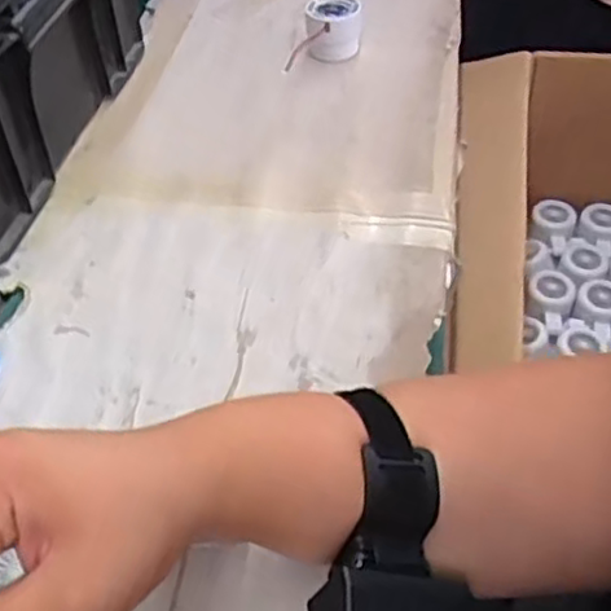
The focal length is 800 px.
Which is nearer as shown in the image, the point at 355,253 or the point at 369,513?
the point at 369,513

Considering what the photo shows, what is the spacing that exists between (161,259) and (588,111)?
624 millimetres

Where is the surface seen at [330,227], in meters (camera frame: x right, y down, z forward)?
(0.019, -0.062, 0.613)

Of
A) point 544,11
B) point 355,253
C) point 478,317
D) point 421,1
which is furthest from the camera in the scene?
point 544,11

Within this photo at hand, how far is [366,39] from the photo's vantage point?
0.80 m

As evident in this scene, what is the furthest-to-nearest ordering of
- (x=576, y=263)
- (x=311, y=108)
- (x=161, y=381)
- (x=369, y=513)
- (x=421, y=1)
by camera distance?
(x=576, y=263)
(x=421, y=1)
(x=311, y=108)
(x=161, y=381)
(x=369, y=513)

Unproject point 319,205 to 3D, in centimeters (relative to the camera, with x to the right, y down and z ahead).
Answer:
(1.0, -8.1, 62.9)

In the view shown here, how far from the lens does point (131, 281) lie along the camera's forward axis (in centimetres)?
58.4

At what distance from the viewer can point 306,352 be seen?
0.53 metres

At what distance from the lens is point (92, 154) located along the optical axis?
0.69 m

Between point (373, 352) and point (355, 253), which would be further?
point (355, 253)

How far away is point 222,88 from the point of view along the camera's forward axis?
2.557 ft

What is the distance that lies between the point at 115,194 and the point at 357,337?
0.800 feet

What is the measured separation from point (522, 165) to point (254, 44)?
38.6 cm

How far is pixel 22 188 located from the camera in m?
0.62

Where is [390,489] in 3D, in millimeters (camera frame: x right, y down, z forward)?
(37, 81, 369)

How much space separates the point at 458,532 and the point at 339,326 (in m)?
0.19

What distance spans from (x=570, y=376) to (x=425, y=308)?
13.2 cm

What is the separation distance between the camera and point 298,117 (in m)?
0.74

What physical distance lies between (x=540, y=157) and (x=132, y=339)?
68.4 centimetres

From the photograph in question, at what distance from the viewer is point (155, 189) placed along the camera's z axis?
65.3 cm

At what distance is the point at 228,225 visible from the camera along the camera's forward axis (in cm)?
62.0
